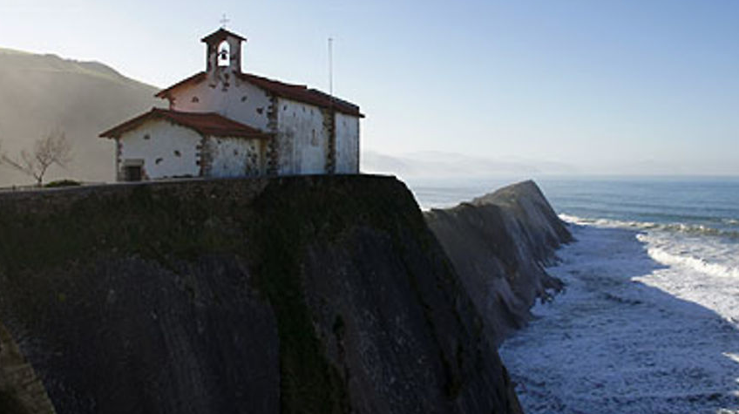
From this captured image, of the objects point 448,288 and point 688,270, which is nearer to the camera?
point 448,288

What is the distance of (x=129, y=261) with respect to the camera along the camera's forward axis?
40.8ft

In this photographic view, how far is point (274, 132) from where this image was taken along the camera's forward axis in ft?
73.1

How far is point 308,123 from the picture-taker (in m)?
24.9

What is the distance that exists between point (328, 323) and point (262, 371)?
2.59 meters

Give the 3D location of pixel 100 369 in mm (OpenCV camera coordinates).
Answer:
(-5467, 3314, 11011)

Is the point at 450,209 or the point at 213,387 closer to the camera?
the point at 213,387

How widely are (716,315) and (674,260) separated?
22667 millimetres

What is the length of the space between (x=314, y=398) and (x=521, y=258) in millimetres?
33849

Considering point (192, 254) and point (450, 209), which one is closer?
point (192, 254)

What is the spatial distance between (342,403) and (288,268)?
4084mm

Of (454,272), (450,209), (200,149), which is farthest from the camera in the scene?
(450,209)

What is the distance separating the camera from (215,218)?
49.3ft

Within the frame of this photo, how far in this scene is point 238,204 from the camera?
15.8 meters

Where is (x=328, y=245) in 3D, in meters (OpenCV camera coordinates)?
(-1.32, 1.26, 17.35)

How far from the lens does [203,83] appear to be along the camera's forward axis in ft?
78.0

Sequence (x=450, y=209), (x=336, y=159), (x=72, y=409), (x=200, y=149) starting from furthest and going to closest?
(x=450, y=209), (x=336, y=159), (x=200, y=149), (x=72, y=409)

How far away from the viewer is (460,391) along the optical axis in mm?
17519

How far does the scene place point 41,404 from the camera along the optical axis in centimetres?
931

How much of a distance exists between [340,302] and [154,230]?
5766 millimetres

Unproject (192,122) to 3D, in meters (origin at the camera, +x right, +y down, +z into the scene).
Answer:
(-6.40, -3.06, 19.16)

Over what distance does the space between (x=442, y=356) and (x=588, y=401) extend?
33.5 feet

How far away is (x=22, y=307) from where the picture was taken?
1045 centimetres
